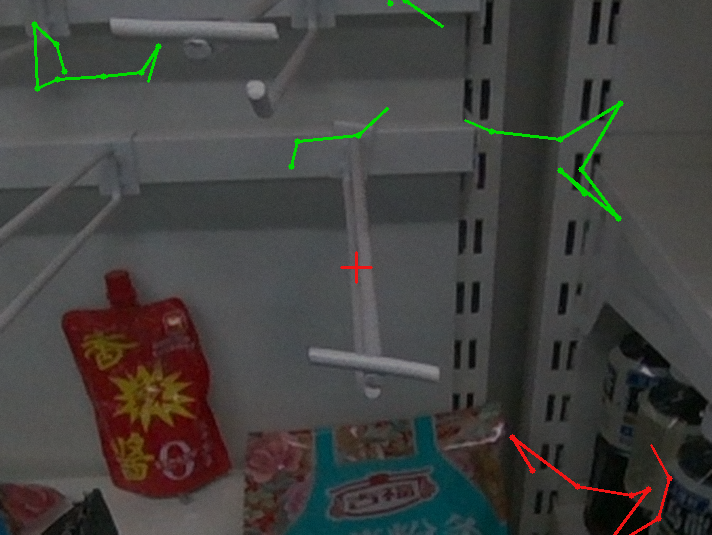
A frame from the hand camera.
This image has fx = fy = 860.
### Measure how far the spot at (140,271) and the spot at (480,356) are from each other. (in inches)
10.3 inches

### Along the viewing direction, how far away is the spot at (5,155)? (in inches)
20.7 inches

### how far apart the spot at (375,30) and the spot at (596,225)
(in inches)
7.7 inches

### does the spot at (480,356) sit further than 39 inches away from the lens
no

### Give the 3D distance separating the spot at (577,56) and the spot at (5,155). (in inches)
14.2 inches

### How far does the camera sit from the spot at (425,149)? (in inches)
21.2 inches

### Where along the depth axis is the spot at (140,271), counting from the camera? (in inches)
23.4 inches

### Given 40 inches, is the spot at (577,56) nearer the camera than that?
yes

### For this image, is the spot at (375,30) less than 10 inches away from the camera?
no

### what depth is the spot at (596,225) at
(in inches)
22.6 inches

